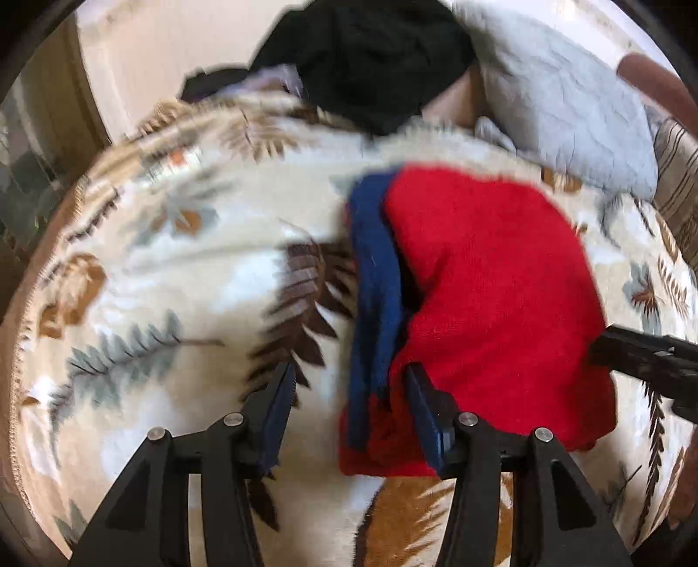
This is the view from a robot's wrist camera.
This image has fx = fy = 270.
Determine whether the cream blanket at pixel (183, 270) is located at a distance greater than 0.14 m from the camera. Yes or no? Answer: Yes
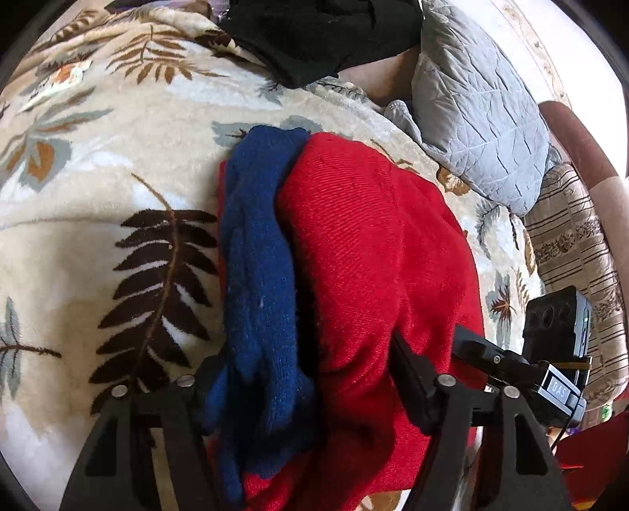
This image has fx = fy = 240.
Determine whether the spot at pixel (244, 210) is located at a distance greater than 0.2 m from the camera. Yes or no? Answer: No
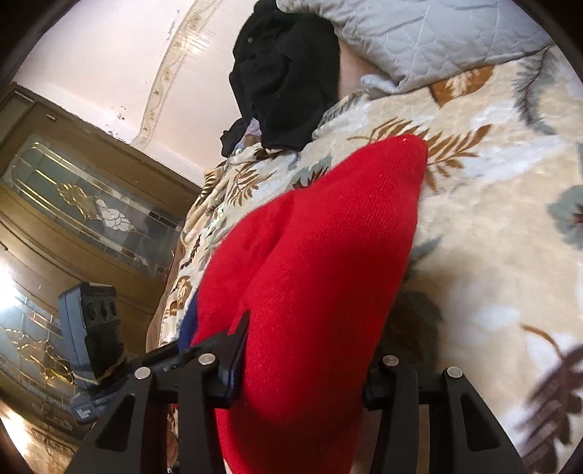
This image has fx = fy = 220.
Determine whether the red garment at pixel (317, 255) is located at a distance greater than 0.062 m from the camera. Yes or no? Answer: Yes
